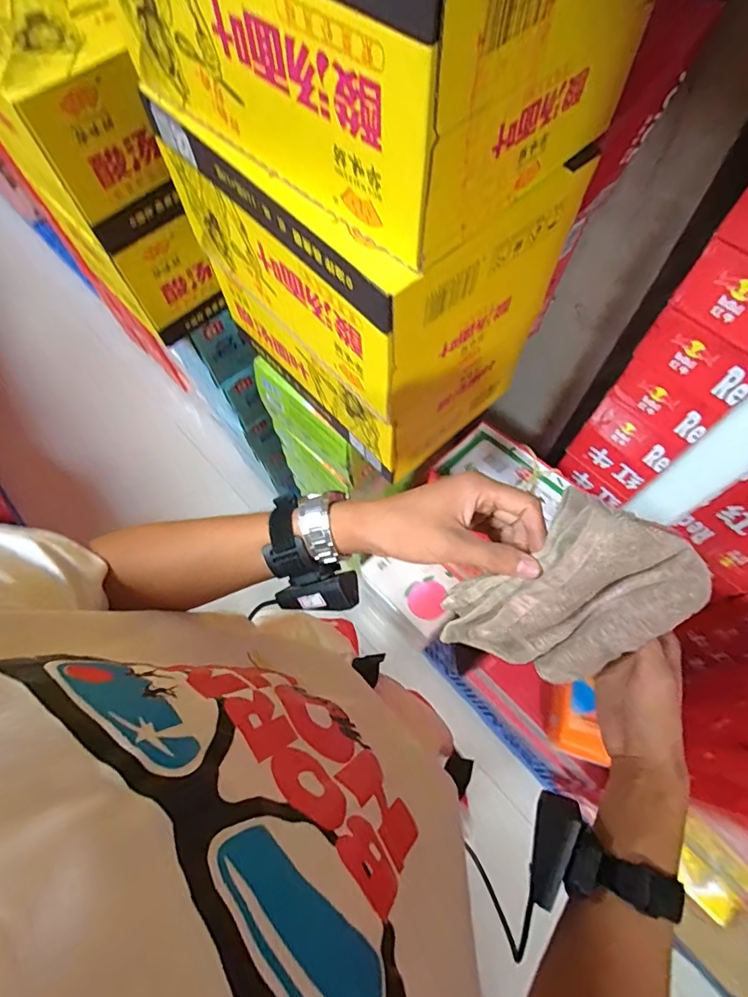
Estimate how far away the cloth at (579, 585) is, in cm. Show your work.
Opposite edges: (439, 637), (709, 573)
Physical span ≈ 21.0 cm
Span in the image = √((709 - 439)² + (637 - 573)²) = 277 px
Focal length ≈ 480 px
Depth = focal length · physical span / span in the image = 480 · 21.0 / 277 = 36.4 cm
